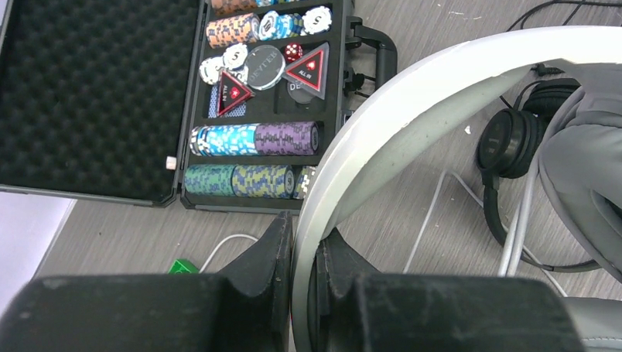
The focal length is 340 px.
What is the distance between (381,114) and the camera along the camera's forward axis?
93 mm

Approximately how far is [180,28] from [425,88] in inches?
19.01

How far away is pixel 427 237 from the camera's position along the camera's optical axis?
37.7 cm

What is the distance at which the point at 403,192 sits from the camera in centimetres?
39.6

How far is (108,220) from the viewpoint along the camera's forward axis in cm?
53.1

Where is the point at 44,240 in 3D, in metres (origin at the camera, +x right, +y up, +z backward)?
(-0.462, -0.113, -0.567)

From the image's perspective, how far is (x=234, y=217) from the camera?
46.0cm

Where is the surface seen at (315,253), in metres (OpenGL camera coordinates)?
(0.001, -0.023, -0.100)

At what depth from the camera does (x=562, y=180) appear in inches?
5.44

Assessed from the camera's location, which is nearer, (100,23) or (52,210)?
(100,23)

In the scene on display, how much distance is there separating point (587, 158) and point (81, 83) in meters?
0.50

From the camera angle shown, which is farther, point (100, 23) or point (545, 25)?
point (100, 23)

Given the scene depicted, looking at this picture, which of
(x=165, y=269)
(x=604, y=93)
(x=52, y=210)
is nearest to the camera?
(x=604, y=93)

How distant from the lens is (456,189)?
0.38 metres

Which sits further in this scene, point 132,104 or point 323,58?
point 132,104

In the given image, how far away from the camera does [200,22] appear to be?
1.564 ft

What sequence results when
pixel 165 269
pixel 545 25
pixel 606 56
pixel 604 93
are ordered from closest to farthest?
pixel 606 56, pixel 604 93, pixel 545 25, pixel 165 269

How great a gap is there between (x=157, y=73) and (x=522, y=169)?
45.6 centimetres

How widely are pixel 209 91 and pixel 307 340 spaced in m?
0.42

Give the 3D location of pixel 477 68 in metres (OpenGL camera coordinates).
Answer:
(0.044, 0.028, -0.088)

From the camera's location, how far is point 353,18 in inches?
16.10

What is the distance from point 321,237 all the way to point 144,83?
0.44 metres

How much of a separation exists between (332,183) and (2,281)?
70.2 cm
